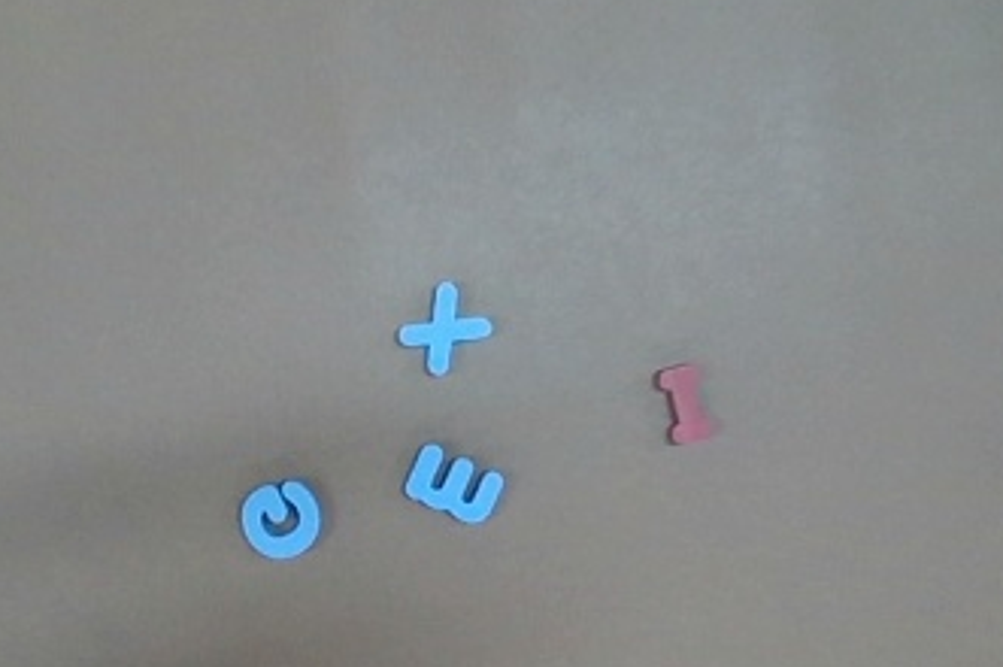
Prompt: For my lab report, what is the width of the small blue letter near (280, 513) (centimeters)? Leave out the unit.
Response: 3.2

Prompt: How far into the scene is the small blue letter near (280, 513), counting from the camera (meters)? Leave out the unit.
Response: 0.481

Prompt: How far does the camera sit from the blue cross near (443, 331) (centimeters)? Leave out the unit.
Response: 48.0

